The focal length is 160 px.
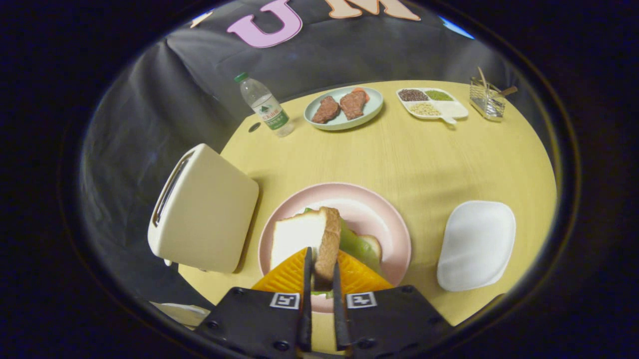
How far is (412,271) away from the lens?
0.534 ft

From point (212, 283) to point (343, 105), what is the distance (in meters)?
0.601

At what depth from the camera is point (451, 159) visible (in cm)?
22.3

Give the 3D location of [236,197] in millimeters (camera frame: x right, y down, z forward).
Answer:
(-159, 23, 265)

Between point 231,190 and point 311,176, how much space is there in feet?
0.502

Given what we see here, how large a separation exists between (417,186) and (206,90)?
3.260 ft

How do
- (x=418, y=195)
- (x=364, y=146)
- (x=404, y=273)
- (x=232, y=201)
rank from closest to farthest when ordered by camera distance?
(x=404, y=273), (x=418, y=195), (x=232, y=201), (x=364, y=146)

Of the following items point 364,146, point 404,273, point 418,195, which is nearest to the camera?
point 404,273

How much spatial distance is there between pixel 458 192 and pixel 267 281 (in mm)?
274

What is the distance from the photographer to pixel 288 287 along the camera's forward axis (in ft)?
0.261

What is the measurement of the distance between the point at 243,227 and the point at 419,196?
307mm

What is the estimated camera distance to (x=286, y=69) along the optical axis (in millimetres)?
482

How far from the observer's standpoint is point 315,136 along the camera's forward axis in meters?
0.376

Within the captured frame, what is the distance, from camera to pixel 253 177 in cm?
37.5

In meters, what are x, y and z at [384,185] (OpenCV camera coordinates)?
(0.095, -0.002, 0.248)

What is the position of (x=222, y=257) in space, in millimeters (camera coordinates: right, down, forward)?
(-178, 142, 219)

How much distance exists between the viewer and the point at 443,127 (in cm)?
25.8

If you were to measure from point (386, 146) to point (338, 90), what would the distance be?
292 millimetres

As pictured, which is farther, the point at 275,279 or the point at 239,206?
the point at 239,206

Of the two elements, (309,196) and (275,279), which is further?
(309,196)

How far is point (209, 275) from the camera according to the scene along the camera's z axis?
0.262m

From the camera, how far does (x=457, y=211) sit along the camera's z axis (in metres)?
0.173
